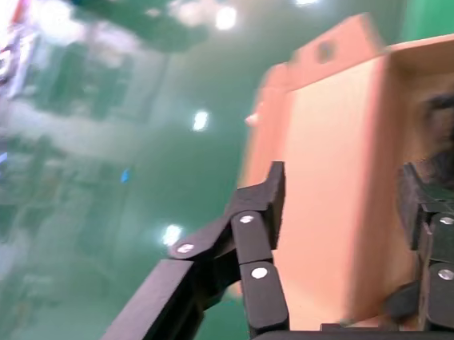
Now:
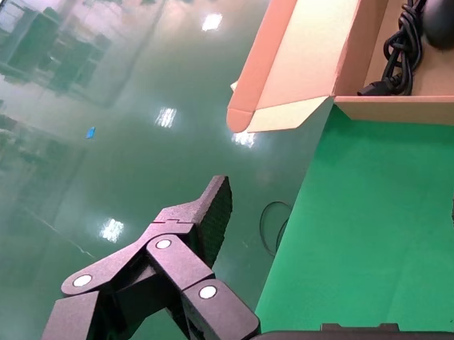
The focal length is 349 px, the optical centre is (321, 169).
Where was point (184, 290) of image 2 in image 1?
on the gripper
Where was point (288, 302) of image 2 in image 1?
out of view
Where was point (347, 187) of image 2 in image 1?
out of view
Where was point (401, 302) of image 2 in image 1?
out of view
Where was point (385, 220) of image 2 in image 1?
out of view
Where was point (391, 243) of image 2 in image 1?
out of view
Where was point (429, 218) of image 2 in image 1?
out of view
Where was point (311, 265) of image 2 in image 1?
out of view
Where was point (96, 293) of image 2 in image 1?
on the gripper
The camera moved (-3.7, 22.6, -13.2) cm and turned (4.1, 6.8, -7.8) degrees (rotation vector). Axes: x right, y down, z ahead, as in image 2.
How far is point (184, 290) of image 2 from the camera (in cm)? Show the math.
Same point in image 1: it moves with the camera, so can't triangulate
Depth ≈ 8.7 cm
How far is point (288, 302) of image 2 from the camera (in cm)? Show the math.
Same point in image 1: out of view, so can't triangulate
Depth ≈ 39.4 cm
